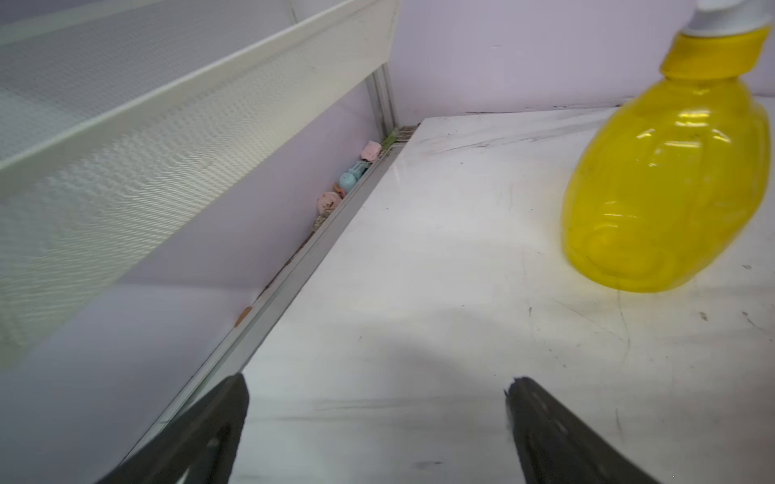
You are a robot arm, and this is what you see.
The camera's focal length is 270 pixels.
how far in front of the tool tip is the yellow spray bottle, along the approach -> 7.5 cm
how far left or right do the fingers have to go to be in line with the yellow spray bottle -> right by 14.9 cm
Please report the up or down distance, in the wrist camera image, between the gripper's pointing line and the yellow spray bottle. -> up by 4.8 cm
